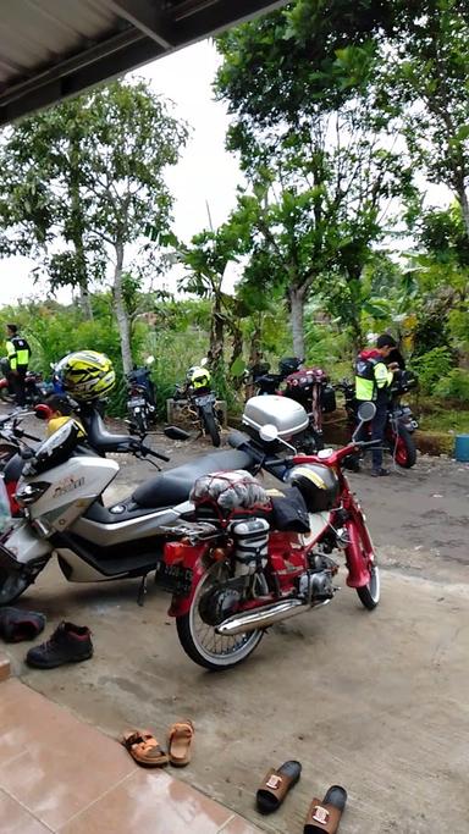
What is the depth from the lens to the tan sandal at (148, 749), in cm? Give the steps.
Edge pixels: (131, 731), (158, 767)
Real size across the line of sight ≈ 16.3 cm
Apparent size = √((158 − 131)² + (767 − 731)²) = 45 px
Focal length ≈ 620 px
Distance from the camera = focal length × real size / apparent size = 620 × 16.3 / 45 = 224.6 cm
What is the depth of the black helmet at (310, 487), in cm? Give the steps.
Edge pixels: (286, 480), (338, 480)
Real size across the line of sight ≈ 28.1 cm
Apparent size = 338 − 286 = 52 px
Distance from the camera = focal length × real size / apparent size = 620 × 28.1 / 52 = 335.0 cm
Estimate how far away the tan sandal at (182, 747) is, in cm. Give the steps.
Edge pixels: (184, 721), (178, 767)
Real size across the line of sight ≈ 17.6 cm
Apparent size = √((184 − 178)² + (767 − 721)²) = 46 px
Distance from the camera = focal length × real size / apparent size = 620 × 17.6 / 46 = 237.2 cm
